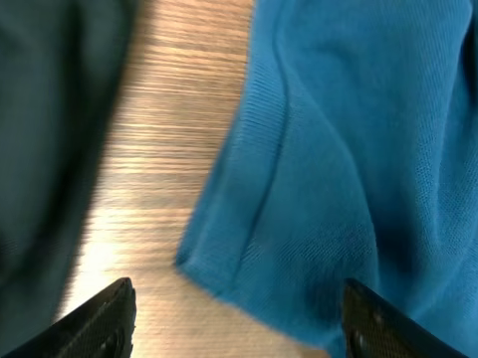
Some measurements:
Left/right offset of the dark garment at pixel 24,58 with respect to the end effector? About 6.5cm to the left, I think.
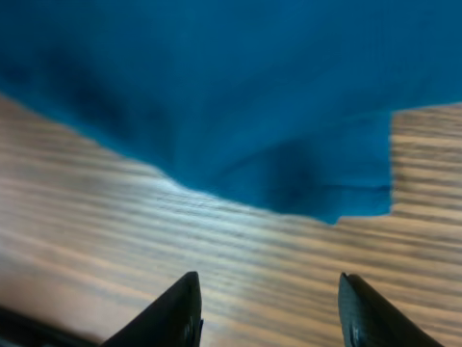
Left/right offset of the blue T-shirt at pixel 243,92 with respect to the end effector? About 1.1cm to the left, I think.
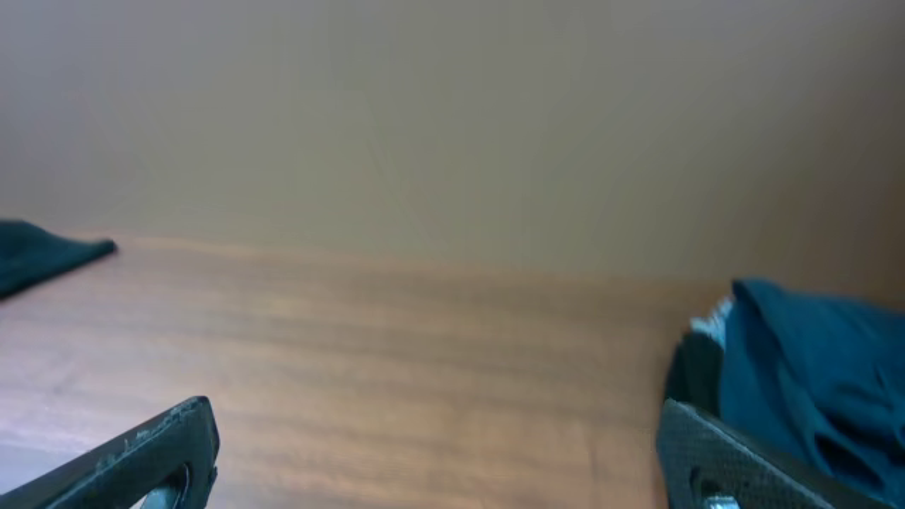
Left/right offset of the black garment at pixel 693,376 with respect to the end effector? About 20.5cm to the right, I think.
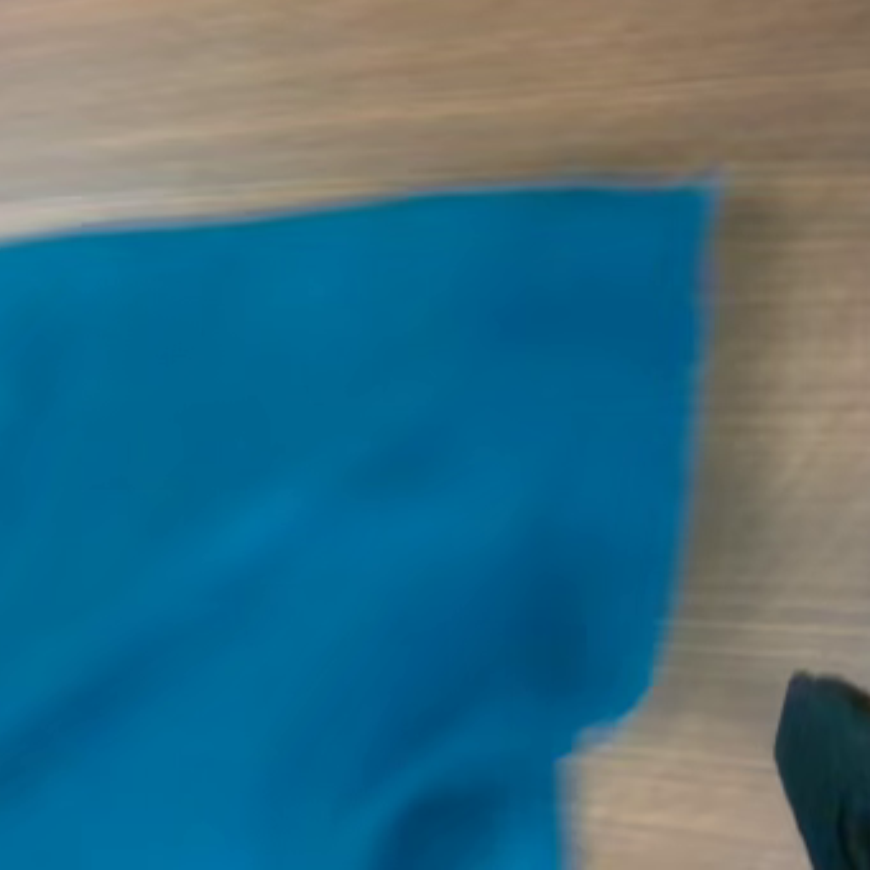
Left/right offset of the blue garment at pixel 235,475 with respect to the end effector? About 4.2cm to the left, I think.
